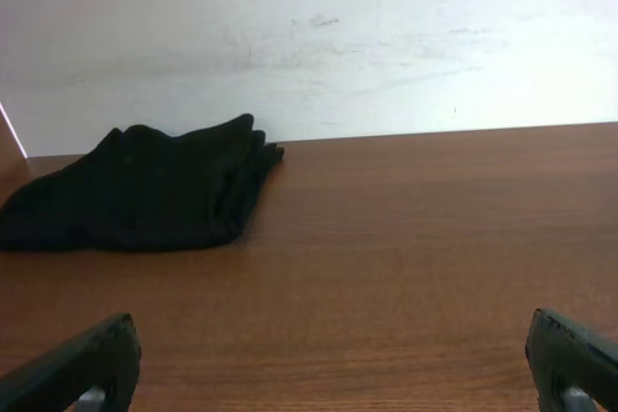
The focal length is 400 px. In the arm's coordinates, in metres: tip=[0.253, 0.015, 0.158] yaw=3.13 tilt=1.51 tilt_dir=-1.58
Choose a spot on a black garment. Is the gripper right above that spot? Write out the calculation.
Black garment: at (157, 194)
Spot straight below the gripper: below the image
Error right in the image ≈ -0.215 m
Error up in the image ≈ 0.328 m
Image right, in the arm's axes = (cos(yaw), sin(yaw)) = (cos(3.13), sin(3.13)) = (-1.000, 0.012)
Image up, in the arm's axes = (-sin(yaw), cos(yaw)) = (-0.012, -1.000)
Move = error right · image right + error up · image up = -0.215 · (-1.000, 0.012) + 0.328 · (-0.012, -1.000) = (0.211, -0.331) m
New position = tip + move = (0.253, 0.015) + (0.211, -0.331) = (0.464, -0.316) m
Length of the move = √(0.211² + (-0.331)²) = 0.393 m
Lined up (within 0.02 m)? 0.393 ≥ 0.02, so no
